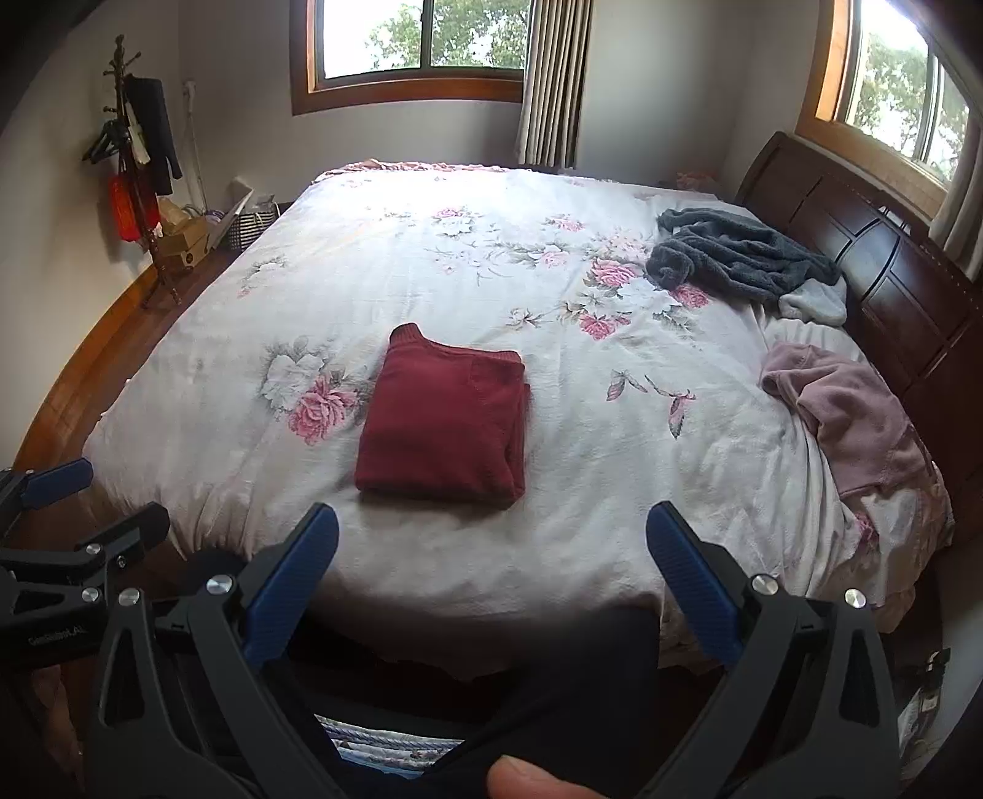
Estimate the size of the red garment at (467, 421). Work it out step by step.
True size: about 24.0 cm
Opposite edges: (368, 405), (525, 431)
Size in pixels = sqrt((525 - 368)^2 + (431 - 405)^2) = 159 px
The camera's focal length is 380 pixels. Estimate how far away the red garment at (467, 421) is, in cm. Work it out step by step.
Depth = focal length * true size / size in pixels = 380 * 24.0 / 159 = 57.4 cm
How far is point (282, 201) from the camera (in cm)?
200.0
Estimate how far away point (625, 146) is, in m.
1.652
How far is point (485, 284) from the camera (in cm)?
87.0
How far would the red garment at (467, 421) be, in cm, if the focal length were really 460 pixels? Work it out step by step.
Depth = focal length * true size / size in pixels = 460 * 24.0 / 159 = 69.4 cm
